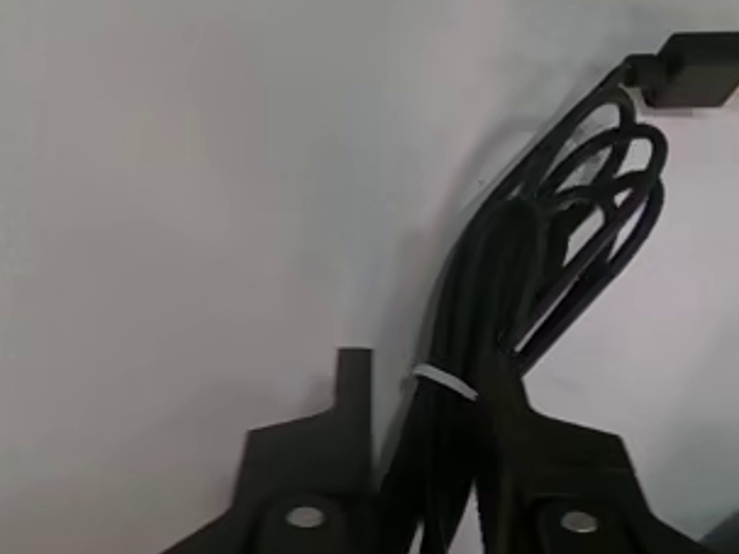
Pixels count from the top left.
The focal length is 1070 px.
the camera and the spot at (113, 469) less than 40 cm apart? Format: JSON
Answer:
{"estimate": true}
